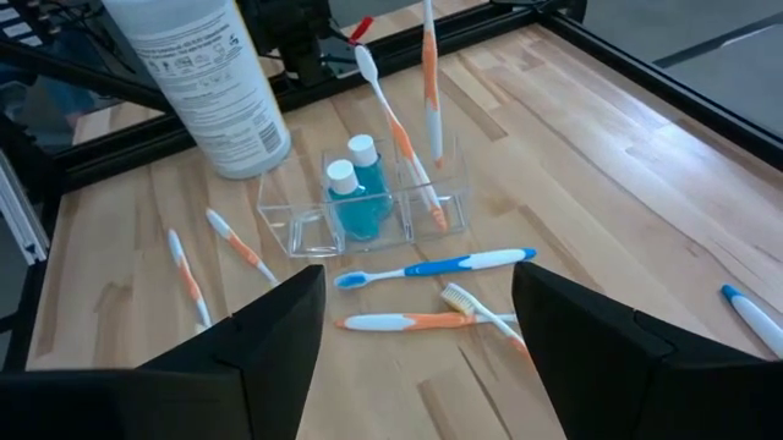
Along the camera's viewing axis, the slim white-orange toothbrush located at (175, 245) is 42 centimeters out.
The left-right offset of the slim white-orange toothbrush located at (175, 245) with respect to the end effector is 24 centimeters left.
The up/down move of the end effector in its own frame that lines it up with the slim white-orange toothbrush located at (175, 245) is 12 centimeters down.
